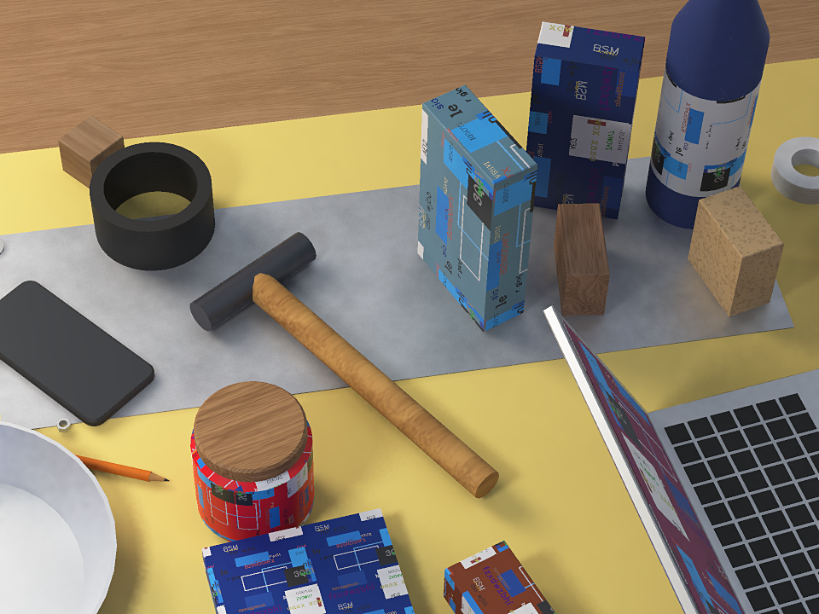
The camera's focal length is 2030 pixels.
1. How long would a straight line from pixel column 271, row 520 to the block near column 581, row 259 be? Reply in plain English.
Measured point to point, pixel column 271, row 520 and the block near column 581, row 259 are 0.33 metres apart.
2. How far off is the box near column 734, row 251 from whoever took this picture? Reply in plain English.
Looking through the camera, the box near column 734, row 251 is about 1.57 metres away.
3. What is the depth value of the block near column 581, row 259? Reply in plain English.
The z-distance from the camera to the block near column 581, row 259 is 1.59 metres.
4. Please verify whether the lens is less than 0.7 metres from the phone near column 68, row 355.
no
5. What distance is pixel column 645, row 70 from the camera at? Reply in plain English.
The depth at pixel column 645, row 70 is 2.92 metres.
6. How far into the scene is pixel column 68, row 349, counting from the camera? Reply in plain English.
Seen from the camera, pixel column 68, row 349 lies at a depth of 1.58 metres.
